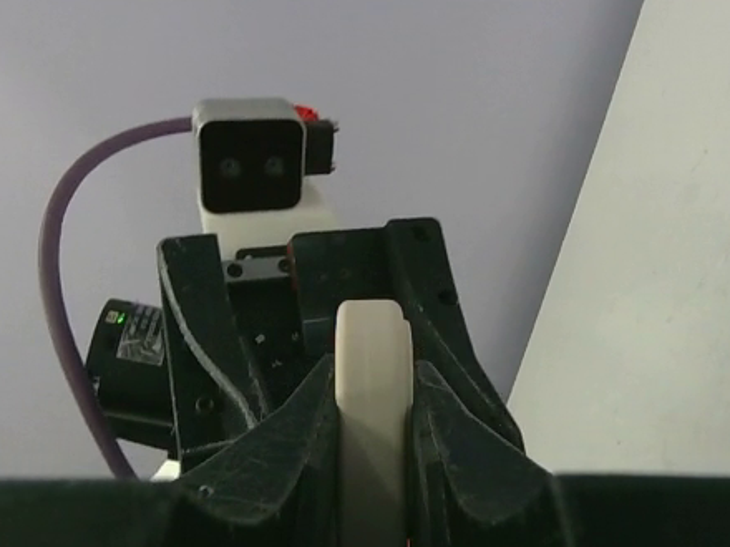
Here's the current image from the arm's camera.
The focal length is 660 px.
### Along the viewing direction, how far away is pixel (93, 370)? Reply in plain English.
Measured from the camera, pixel (93, 370) is 0.299 meters away.

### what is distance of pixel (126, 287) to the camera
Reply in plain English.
Pixel (126, 287) is at a depth of 0.722 meters.

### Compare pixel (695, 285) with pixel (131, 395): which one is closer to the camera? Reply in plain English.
Looking at pixel (695, 285) and pixel (131, 395), what sits nearer the lens is pixel (131, 395).

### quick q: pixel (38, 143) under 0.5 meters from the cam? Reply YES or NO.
NO

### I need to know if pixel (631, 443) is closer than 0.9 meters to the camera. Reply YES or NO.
YES

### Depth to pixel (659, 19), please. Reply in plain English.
The estimated depth of pixel (659, 19) from the camera is 0.696 meters.

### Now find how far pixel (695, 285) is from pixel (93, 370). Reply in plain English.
Pixel (93, 370) and pixel (695, 285) sit about 0.460 meters from each other.

